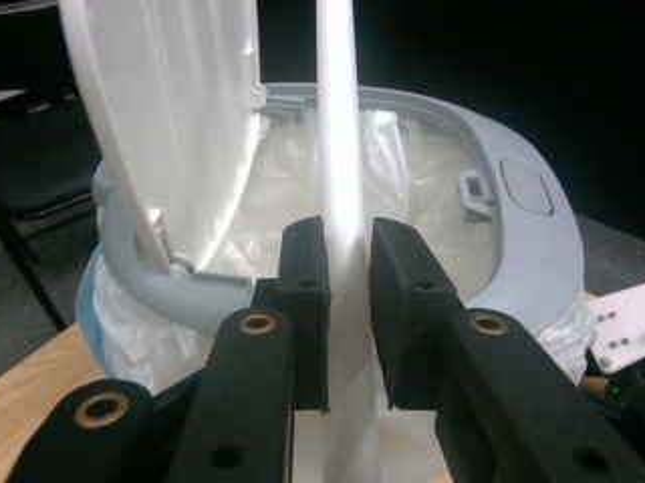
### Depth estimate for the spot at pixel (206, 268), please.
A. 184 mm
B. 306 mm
A. 184 mm

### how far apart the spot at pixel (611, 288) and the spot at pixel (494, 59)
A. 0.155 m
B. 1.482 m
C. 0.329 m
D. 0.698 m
D. 0.698 m

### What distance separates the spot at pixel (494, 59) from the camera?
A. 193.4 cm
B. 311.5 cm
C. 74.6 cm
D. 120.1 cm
D. 120.1 cm

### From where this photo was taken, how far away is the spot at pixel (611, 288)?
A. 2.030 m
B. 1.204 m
B. 1.204 m

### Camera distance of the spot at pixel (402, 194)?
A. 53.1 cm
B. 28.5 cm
B. 28.5 cm

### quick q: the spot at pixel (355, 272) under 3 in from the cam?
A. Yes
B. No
B. No

